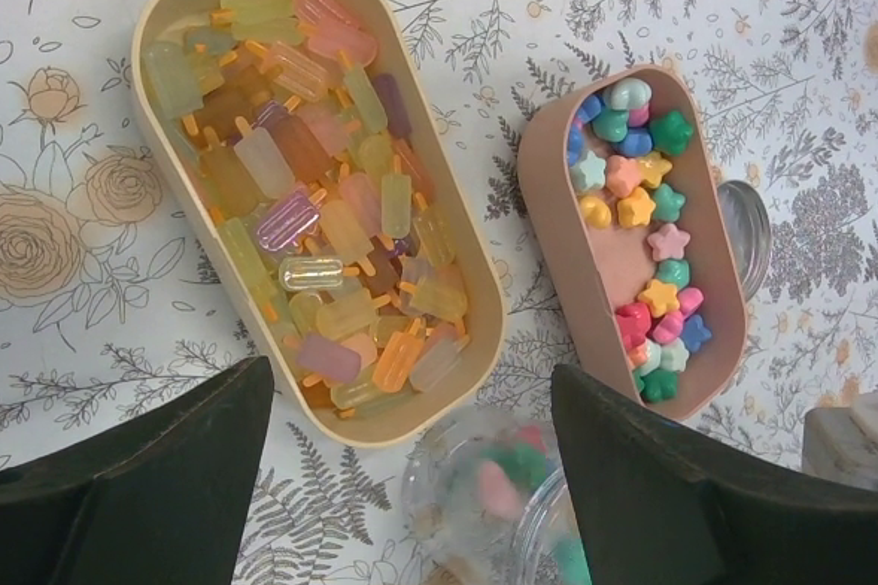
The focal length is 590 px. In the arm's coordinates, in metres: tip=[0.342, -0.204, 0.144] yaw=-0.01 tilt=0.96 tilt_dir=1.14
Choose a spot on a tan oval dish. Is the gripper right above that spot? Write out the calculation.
Tan oval dish: at (182, 5)
Where the gripper would land: (286, 342)
Offset right in the picture ≈ -0.041 m
Offset up in the picture ≈ 0.124 m
Picture right, in the arm's axes = (cos(yaw), sin(yaw)) = (cos(-0.01), sin(-0.01)) = (1.000, -0.010)
Picture up, in the arm's axes = (-sin(yaw), cos(yaw)) = (0.010, 1.000)
Move = offset right × picture right + offset up × picture up = -0.041 × (1.000, -0.010) + 0.124 × (0.010, 1.000) = (-0.040, 0.124) m
New position = tip + move = (0.342, -0.204) + (-0.040, 0.124) = (0.302, -0.080) m
Distance to move = √((-0.040)² + 0.124²) = 0.130 m
Lined up (within 0.02 m)? 0.130 ≥ 0.02, so no
